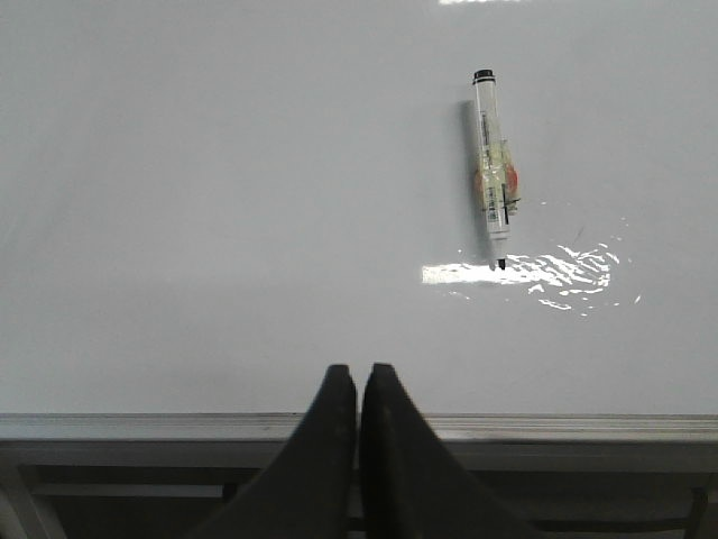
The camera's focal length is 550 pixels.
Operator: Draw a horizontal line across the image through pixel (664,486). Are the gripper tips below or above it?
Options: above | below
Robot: above
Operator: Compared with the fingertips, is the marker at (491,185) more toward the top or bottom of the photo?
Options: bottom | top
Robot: top
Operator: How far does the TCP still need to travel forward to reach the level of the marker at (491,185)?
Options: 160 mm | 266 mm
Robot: 266 mm
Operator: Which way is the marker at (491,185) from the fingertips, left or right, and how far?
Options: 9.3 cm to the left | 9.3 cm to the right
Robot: 9.3 cm to the right
